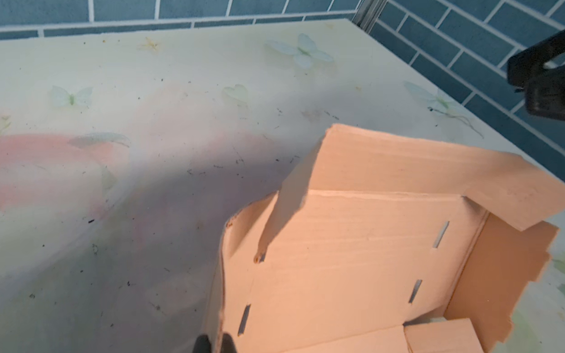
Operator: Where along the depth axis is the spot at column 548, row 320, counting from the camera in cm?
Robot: 35.3 cm
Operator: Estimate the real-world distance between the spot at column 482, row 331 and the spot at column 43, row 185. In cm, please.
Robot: 35.0 cm
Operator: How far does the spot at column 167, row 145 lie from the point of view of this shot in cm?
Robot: 29.3 cm
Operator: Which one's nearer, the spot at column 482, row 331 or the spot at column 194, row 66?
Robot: the spot at column 482, row 331
